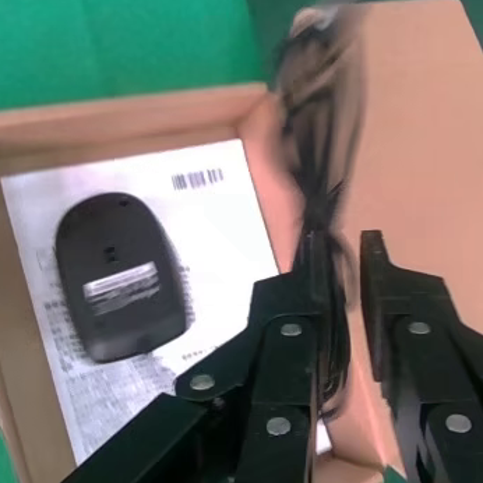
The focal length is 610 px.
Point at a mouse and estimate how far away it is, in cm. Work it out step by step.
Position in the image: (113, 249)
Endpoints: (98, 196), (141, 354)
Size in pixels = √((141 - 98)² + (354 - 196)²) = 164 px
Real size ≈ 9.1 cm
Distance = focal length · real size / size in pixels = 610 · 9.1 / 164 = 33.8 cm
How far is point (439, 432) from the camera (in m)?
0.09
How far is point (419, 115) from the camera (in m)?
0.40
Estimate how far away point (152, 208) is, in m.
0.36
